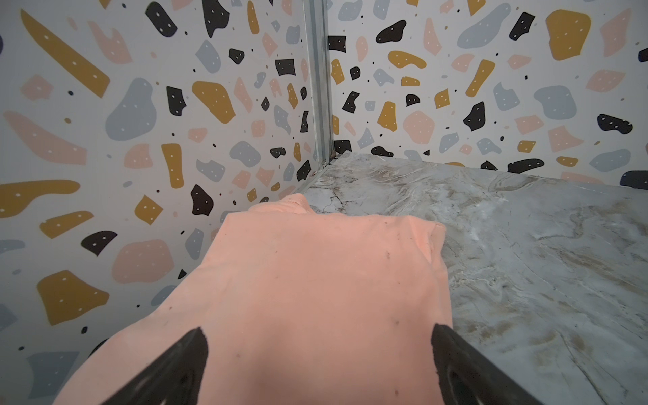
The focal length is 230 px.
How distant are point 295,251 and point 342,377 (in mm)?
96

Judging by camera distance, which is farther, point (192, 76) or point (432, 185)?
point (432, 185)

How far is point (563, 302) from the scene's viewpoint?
0.692 ft

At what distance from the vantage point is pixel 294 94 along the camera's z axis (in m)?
0.433

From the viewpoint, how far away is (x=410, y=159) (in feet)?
1.592

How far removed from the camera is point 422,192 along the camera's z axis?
36.9 centimetres

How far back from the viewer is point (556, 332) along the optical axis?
19.1cm

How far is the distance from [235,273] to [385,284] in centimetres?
12.6

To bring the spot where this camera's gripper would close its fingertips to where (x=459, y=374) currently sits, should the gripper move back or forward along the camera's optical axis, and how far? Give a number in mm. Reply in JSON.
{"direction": "back", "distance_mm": 19}

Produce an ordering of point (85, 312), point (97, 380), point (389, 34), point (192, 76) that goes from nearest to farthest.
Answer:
point (97, 380), point (85, 312), point (192, 76), point (389, 34)

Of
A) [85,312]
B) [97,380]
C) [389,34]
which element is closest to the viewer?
[97,380]

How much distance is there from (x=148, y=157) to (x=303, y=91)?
0.310 m

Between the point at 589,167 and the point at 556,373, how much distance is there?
0.359 m

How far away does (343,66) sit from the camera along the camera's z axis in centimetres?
45.5

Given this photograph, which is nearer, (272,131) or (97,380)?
(97,380)

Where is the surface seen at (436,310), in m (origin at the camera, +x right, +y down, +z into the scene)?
(0.075, 0.061, 0.147)

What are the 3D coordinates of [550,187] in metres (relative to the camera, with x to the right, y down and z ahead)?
(0.356, -0.034, 0.350)

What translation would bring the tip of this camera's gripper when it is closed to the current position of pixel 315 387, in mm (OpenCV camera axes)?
(-2, 39, 29)

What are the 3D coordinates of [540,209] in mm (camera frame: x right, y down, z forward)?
(304, -1, 312)

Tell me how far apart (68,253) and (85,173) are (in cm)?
6.9

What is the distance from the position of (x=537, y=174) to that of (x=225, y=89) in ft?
1.719

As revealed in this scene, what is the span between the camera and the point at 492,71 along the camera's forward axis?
35.6 cm

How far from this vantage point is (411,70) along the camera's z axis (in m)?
0.404

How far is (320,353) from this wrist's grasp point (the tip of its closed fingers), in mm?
49

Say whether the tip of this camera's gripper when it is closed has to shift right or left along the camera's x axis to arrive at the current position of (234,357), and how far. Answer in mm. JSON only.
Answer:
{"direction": "left", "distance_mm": 51}

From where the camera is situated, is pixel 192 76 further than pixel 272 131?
No

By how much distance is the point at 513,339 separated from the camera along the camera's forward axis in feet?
0.625
